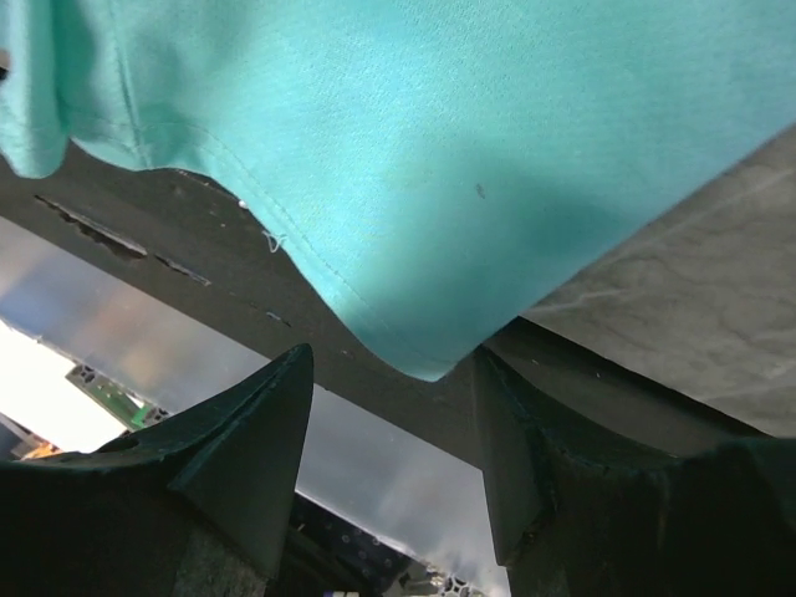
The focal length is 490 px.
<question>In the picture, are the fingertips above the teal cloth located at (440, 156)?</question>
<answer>no</answer>
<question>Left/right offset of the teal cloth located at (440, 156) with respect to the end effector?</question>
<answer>right: 1.2 cm</answer>
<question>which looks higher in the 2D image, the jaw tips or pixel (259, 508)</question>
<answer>the jaw tips</answer>
